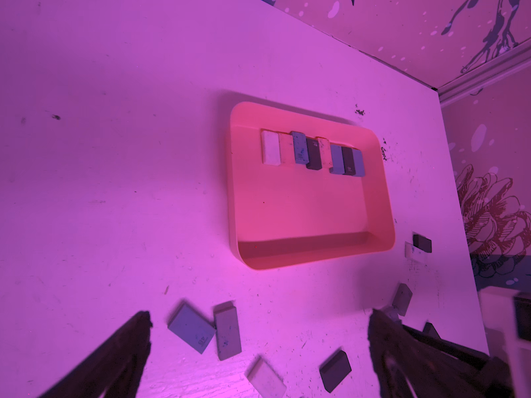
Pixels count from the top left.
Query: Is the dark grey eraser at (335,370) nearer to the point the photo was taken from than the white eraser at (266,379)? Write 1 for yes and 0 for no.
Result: 0
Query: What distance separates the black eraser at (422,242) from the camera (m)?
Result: From the look of it, the black eraser at (422,242) is 0.451 m from the camera.
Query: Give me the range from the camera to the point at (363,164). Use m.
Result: Relative to the camera, the point at (363,164) sits at a depth of 0.405 m.
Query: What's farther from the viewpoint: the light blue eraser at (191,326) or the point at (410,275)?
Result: Between the light blue eraser at (191,326) and the point at (410,275), the object deeper in the scene is the point at (410,275).
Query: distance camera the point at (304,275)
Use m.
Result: The camera's distance to the point at (304,275) comes out to 0.316 m.
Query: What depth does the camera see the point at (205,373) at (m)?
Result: The estimated depth of the point at (205,373) from the camera is 0.234 m.
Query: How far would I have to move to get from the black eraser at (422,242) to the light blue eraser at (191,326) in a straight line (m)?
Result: distance from the black eraser at (422,242) to the light blue eraser at (191,326) is roughly 0.444 m
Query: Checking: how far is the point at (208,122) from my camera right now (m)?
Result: In camera coordinates, the point at (208,122) has a depth of 0.283 m.
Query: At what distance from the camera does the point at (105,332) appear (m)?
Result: The point at (105,332) is at a depth of 0.200 m.
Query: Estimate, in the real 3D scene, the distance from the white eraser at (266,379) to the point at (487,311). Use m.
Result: The white eraser at (266,379) and the point at (487,311) sit about 0.220 m from each other.
